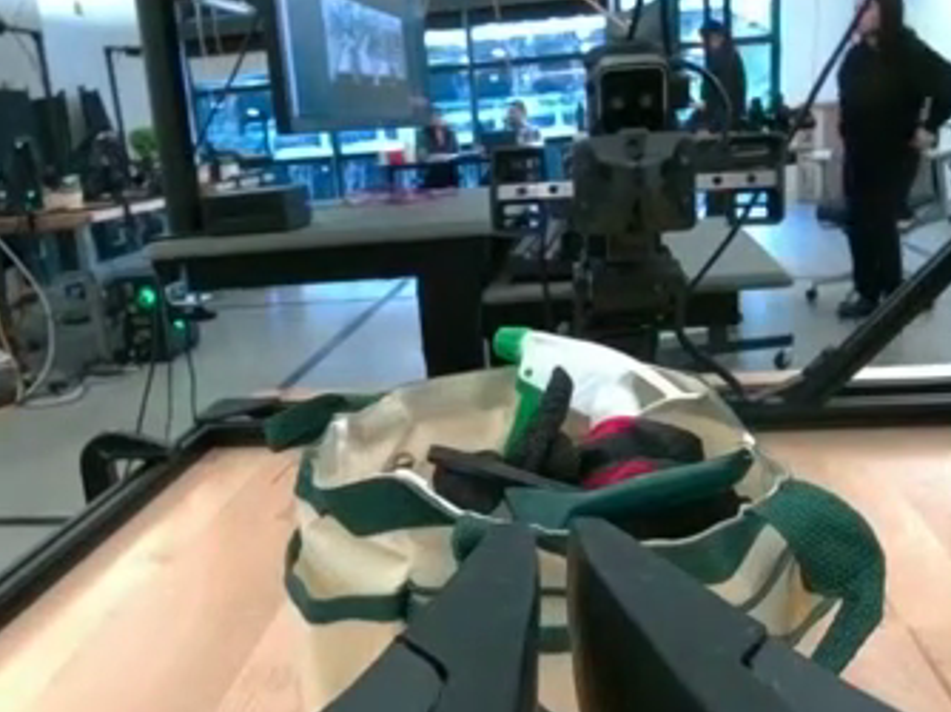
1. How far past the fingertips, in the pointing direction, is the green spray bottle at column 605, row 394 (m)? Answer in a sentence.
Along where the gripper points, the separation between its tips and the green spray bottle at column 605, row 394 is 0.250 meters.
2. What is the lateral distance, with direction, from the gripper tips to the green spray bottle at column 605, row 394 (m)? Answer in a sentence.
The lateral offset of the green spray bottle at column 605, row 394 from the gripper fingertips is 0.049 meters to the right.
